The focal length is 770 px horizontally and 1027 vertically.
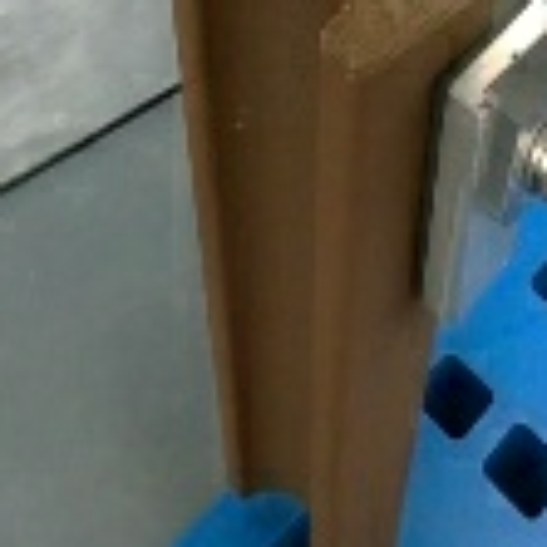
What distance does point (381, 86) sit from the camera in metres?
0.101

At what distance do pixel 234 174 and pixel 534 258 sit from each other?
0.622 feet

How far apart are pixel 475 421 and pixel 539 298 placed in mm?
45

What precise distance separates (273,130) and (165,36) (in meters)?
0.315

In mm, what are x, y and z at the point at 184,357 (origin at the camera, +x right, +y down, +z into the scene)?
(-40, 29, 353)

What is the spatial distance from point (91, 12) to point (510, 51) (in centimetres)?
36.3

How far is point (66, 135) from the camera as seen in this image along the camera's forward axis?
425 mm

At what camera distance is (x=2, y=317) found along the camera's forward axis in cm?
37.1

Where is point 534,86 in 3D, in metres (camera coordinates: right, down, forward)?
(0.036, -0.019, 0.104)

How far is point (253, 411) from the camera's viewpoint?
0.674ft

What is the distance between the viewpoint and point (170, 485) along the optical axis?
32.0 centimetres

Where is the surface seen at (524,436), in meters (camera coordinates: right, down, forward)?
(0.090, 0.044, 0.269)

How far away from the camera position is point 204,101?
0.145 meters

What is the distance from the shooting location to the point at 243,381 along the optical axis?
19.8 centimetres

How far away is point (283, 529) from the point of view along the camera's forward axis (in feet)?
0.825

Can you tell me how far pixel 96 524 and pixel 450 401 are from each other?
147 mm

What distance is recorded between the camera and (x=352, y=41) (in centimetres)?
10.0
